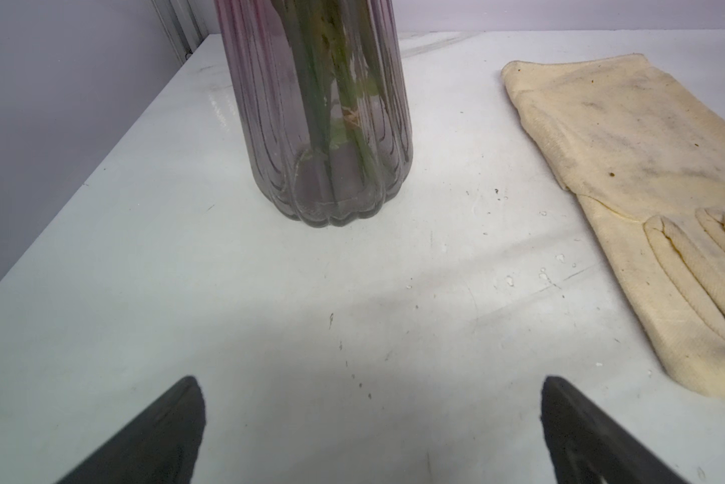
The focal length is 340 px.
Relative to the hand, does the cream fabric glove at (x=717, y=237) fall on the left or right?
right
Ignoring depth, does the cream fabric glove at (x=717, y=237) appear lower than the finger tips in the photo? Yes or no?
no
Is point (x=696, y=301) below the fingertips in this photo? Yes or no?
no
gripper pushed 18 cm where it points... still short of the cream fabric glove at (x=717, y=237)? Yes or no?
no
